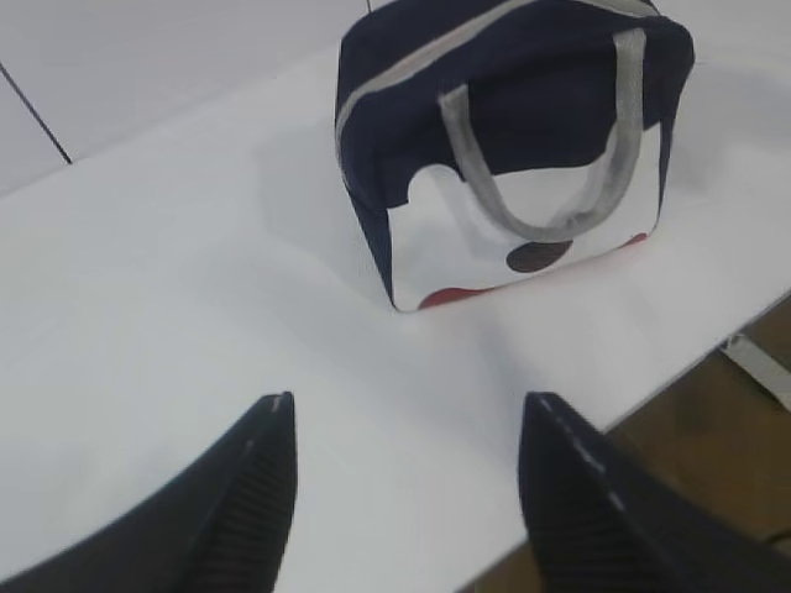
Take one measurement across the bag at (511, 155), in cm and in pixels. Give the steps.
Physical span ≈ 25.9 cm
Edges: (338, 155), (669, 155)
Span in the image = 669 − 338 = 331 px
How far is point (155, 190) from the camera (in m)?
0.672
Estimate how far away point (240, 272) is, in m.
0.584
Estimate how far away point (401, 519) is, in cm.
42.5
